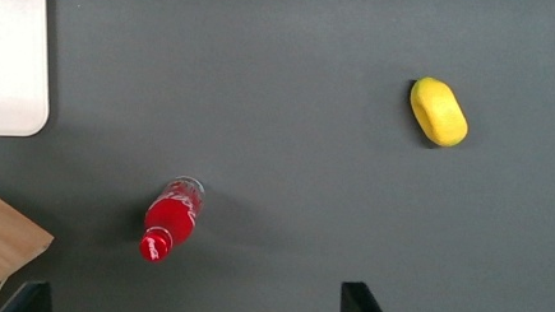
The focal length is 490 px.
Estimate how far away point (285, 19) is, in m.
0.61
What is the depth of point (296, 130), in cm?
62.3
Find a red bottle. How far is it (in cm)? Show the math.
Pixel: (171, 215)
Endpoints: (152, 203), (189, 234)
Size in the image = √((189 - 152)² + (234 - 203)²) = 48 px
True size ≈ 5.2 cm
Depth = focal length · true size / size in the image = 490 · 5.2 / 48 = 53.1 cm
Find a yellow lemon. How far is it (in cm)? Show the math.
Pixel: (435, 105)
Endpoints: (421, 79), (454, 145)
Size in the image = √((454 - 421)² + (145 - 79)²) = 74 px
True size ≈ 8.6 cm
Depth = focal length · true size / size in the image = 490 · 8.6 / 74 = 56.9 cm
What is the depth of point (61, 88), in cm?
63.6
